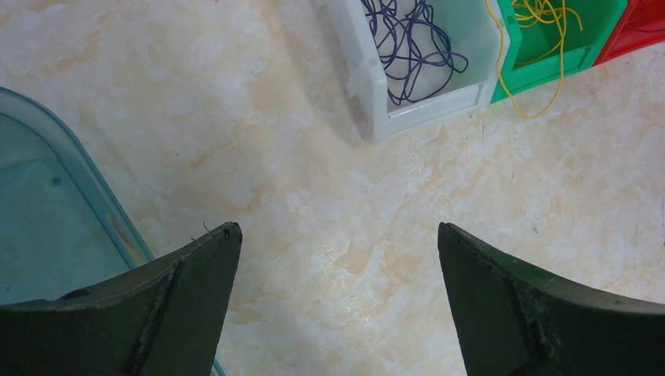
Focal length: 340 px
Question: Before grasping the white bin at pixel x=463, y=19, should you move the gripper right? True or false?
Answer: True.

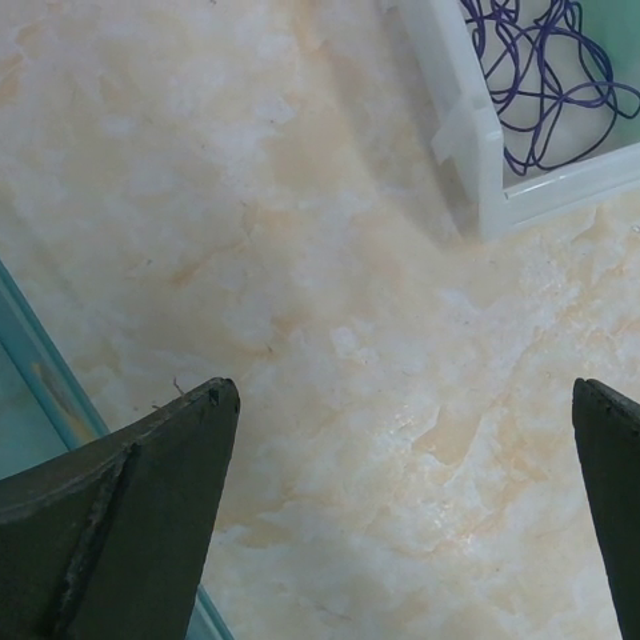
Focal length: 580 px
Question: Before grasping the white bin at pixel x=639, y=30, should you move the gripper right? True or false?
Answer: True.

